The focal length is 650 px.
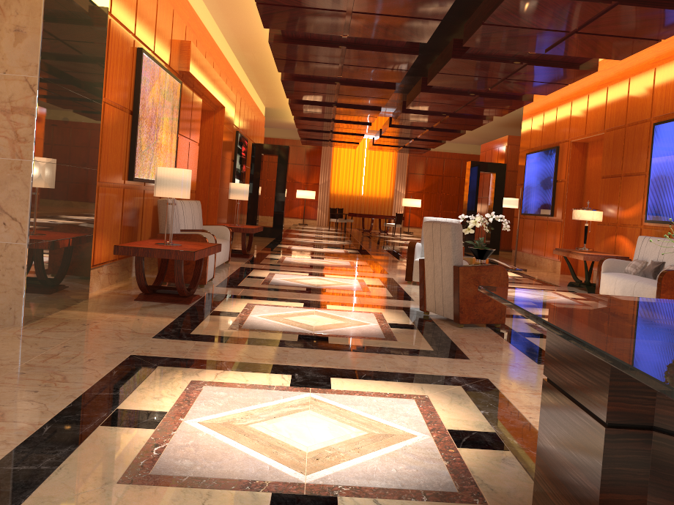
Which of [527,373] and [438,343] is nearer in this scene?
[527,373]

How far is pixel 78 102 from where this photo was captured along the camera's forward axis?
17.5ft

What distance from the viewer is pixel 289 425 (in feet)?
10.2

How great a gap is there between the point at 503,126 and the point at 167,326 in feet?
63.4

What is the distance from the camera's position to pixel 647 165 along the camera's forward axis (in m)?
9.49

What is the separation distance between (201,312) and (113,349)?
1.58 meters

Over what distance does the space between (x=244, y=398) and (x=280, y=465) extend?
862 millimetres

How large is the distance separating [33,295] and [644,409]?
433cm

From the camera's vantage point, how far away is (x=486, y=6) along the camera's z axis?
728 centimetres

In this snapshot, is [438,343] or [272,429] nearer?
[272,429]

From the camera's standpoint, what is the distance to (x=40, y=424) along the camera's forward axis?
288 centimetres

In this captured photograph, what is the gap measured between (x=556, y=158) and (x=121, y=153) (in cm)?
931

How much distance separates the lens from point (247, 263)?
10.4 m

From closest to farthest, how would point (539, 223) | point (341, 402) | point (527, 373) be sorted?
point (341, 402)
point (527, 373)
point (539, 223)

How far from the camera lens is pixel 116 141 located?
21.7 feet

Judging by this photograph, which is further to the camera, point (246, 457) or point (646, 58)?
point (646, 58)

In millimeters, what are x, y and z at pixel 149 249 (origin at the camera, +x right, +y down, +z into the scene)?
(-1665, -31, 5792)

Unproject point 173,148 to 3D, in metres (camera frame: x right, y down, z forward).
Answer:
(-2.23, -1.43, 8.88)

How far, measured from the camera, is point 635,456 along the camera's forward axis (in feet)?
6.10

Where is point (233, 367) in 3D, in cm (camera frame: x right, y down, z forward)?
(-64, 71, 405)

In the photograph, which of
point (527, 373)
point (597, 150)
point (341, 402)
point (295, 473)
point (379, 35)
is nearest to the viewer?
point (295, 473)

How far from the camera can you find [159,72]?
777 cm

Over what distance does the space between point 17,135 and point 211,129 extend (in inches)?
312
